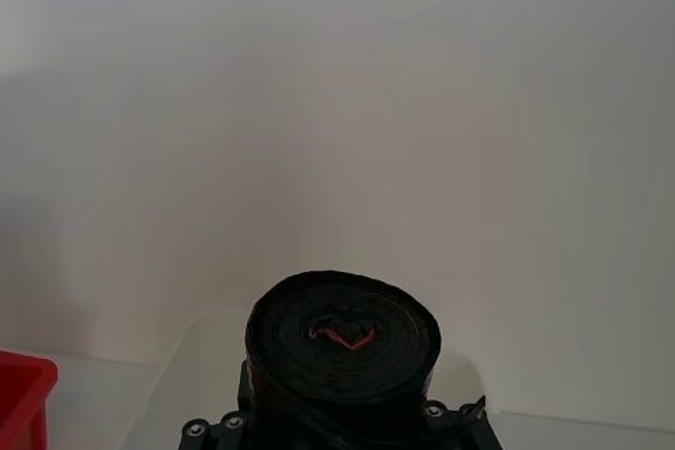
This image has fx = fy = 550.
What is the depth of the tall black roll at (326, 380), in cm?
12.5
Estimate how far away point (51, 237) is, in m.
0.450
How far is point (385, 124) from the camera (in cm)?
39.4
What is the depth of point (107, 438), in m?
0.410
